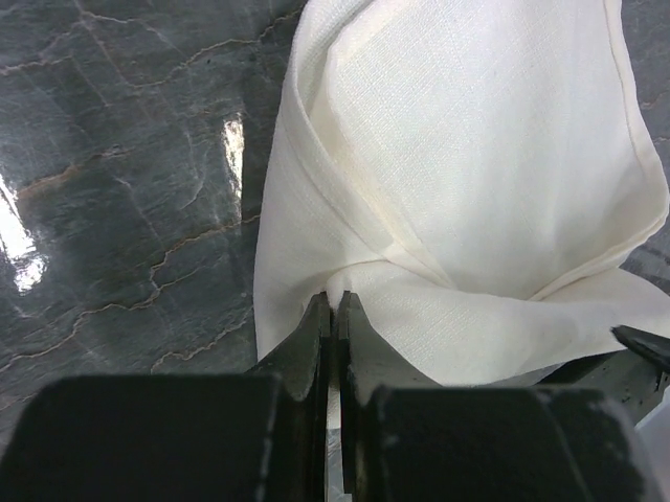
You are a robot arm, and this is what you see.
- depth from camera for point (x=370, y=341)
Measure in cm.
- 9.8 centimetres from the camera.
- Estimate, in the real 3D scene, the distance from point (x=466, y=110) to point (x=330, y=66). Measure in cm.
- About 6.6 centimetres apart.
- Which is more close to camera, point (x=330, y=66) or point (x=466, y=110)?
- Pretty sure it's point (x=330, y=66).
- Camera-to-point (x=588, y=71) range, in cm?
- 20.0 centimetres from the camera.
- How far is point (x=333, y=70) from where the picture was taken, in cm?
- Looks like 13.1 centimetres.
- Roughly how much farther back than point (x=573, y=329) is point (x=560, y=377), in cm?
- 9.3 centimetres behind.
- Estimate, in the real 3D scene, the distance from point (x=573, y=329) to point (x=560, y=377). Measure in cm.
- About 11.5 centimetres apart.
